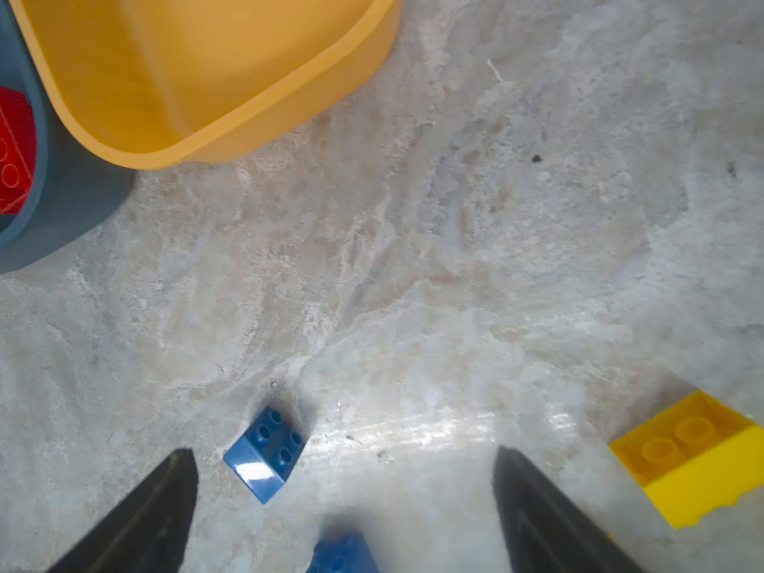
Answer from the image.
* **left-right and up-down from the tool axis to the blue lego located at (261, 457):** 4 centimetres to the left, 8 centimetres down
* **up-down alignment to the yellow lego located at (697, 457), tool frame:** 5 centimetres down
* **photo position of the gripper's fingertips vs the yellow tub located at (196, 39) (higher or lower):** lower
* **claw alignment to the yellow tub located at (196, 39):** 8 centimetres to the left, 10 centimetres up
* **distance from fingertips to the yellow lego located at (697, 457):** 15 centimetres
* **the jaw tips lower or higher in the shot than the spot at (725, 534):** higher
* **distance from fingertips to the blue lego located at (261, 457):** 11 centimetres
